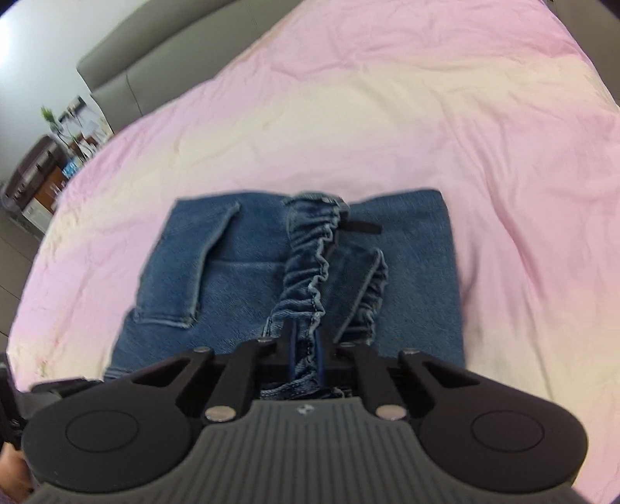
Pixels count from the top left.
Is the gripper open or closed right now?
It looks closed.
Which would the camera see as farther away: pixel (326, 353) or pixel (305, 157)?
pixel (305, 157)
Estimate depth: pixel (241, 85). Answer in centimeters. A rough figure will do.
roughly 64cm
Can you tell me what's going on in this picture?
A dark gripper is reaching over a bed with pastel pink and yellow bedding, where a folded blue denim garment is lying.
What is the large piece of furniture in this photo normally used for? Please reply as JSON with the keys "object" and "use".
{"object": "bed", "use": "sleeping and resting"}
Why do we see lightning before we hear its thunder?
Light travels through air much faster than sound does.
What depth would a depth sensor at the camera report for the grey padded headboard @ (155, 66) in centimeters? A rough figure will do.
roughly 88cm
